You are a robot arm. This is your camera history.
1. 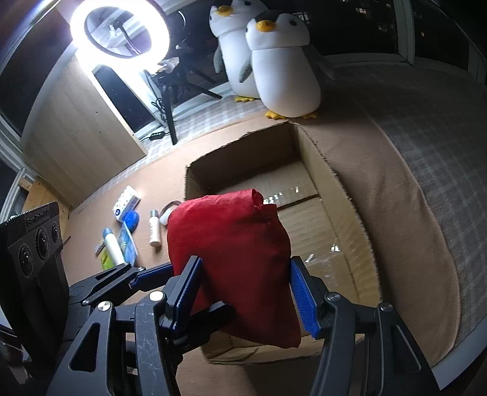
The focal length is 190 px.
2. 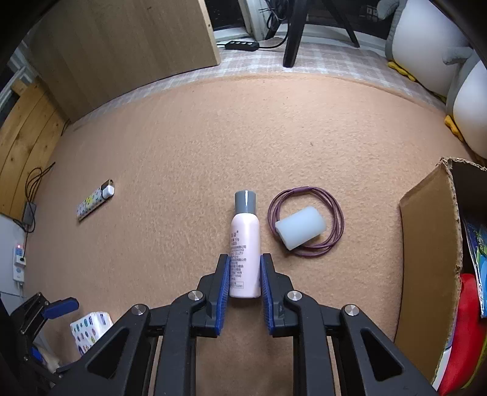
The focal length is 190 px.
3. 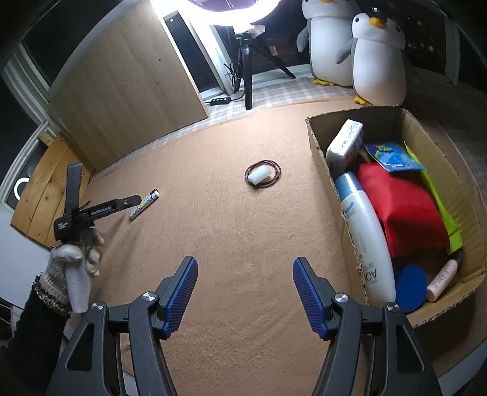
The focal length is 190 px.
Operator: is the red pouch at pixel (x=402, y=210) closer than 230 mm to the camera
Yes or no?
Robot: Yes.
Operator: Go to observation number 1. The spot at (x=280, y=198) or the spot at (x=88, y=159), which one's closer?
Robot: The spot at (x=280, y=198).
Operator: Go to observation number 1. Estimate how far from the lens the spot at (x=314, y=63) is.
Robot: Roughly 214 mm.
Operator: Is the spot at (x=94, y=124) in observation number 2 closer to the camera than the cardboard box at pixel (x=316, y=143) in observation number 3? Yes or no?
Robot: No.
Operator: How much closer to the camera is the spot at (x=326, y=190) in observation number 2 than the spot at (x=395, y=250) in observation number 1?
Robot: 32 mm.
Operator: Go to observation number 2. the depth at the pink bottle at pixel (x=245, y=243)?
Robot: Roughly 109 mm.
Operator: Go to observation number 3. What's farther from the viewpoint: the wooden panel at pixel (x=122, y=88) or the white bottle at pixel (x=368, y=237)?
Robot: The wooden panel.
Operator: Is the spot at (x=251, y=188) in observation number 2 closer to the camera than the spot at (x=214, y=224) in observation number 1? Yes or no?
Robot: No.
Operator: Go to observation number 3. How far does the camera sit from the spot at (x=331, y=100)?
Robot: Roughly 320 mm.
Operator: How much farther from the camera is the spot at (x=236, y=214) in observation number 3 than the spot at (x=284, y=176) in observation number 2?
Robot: 114 mm.
